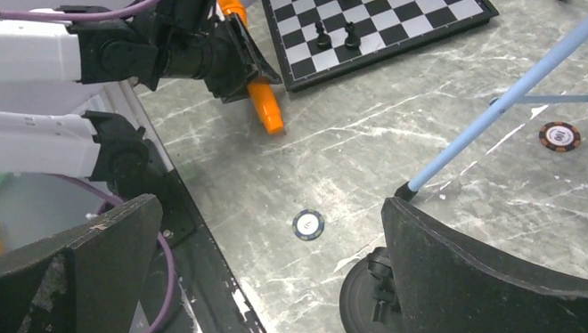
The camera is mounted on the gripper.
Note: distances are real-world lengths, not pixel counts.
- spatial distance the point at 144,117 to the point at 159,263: 27.4 cm.
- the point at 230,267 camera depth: 48.6 cm.
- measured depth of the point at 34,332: 7.6 cm.
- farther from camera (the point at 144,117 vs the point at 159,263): The point at 144,117.
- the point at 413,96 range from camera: 53.3 cm.
